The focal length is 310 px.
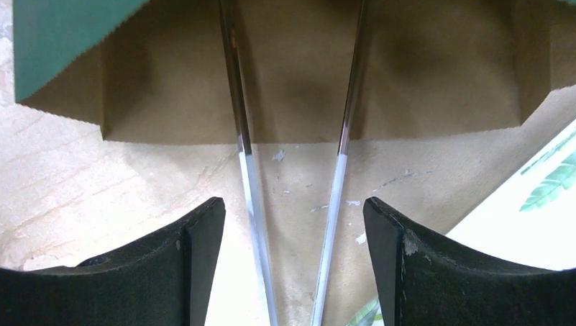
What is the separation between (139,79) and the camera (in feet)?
0.70

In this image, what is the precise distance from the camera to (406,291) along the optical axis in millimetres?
90

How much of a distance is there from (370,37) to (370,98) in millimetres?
38

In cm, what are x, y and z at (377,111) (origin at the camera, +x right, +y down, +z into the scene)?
(5.4, -3.1, 18.9)

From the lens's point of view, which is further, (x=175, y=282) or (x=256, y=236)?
(x=256, y=236)

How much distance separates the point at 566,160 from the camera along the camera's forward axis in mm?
167

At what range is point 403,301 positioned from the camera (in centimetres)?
9.4

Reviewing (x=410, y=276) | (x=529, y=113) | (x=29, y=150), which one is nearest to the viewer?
(x=410, y=276)

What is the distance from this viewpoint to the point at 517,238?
16.7cm

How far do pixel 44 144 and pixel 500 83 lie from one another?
0.30 metres

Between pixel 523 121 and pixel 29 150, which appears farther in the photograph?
pixel 29 150

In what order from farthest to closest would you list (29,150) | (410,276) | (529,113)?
(29,150)
(529,113)
(410,276)

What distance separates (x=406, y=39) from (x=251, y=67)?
0.10m

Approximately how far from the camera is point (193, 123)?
20.5 centimetres

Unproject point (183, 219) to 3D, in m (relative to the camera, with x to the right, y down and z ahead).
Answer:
(-0.037, 0.020, 0.112)

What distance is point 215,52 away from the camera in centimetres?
20.7

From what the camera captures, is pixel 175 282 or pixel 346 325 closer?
pixel 175 282

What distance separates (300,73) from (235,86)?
0.04 meters

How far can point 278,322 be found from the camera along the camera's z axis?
0.615ft

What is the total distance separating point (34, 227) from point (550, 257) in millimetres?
325

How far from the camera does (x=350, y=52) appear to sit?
0.637 ft

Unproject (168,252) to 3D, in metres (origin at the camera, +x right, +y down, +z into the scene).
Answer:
(-0.033, 0.025, 0.085)
